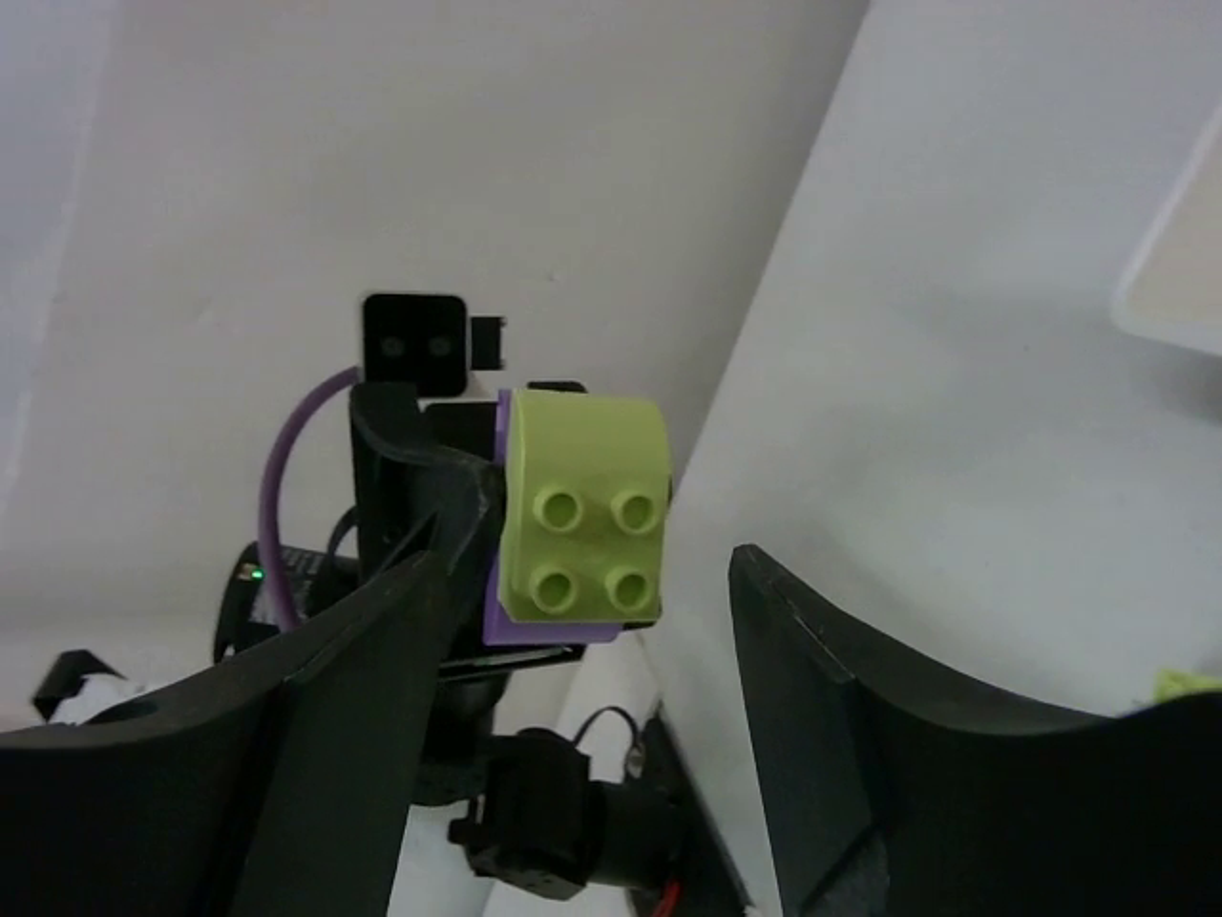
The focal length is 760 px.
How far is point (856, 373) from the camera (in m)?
0.475
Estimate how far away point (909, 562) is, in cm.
37.6
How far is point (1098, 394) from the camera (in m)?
0.300
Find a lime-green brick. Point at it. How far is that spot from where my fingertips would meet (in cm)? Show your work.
Where the fingertips would meet: pixel (588, 561), depth ≈ 14.9 cm
Lime-green brick: pixel (587, 457), depth ≈ 14.7 cm
Forward = object depth - fingertip depth = 14.7 - 14.9 = -0.2 cm
Right of the fingertips ≈ 0.0 cm
Down from the fingertips ≈ -2.0 cm
Straight-line distance = √(forward² + right² + down²) = √((-0.2)² + 0.0² + (-2.0)²) = 2.0 cm
